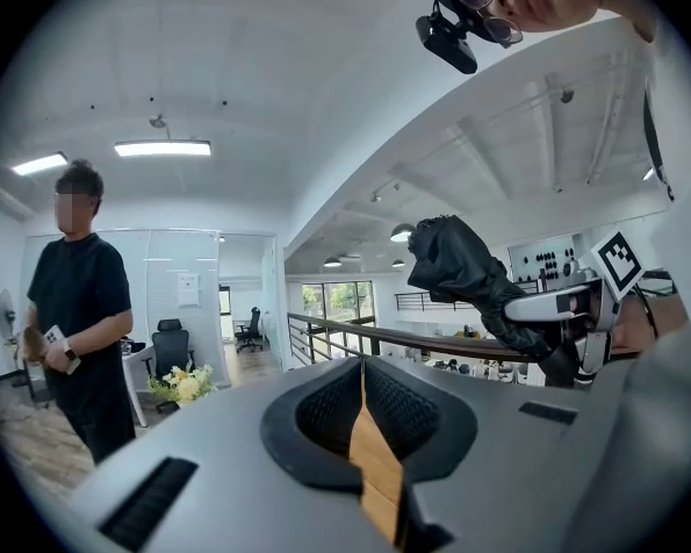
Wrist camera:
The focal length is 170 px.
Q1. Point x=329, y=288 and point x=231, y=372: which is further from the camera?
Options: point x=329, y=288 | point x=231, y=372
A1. point x=329, y=288

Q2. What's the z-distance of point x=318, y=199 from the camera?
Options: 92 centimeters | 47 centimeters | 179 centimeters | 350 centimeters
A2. 179 centimeters

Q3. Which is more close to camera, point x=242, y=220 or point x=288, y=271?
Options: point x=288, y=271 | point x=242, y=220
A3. point x=242, y=220

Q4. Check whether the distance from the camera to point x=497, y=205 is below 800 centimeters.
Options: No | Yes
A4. Yes

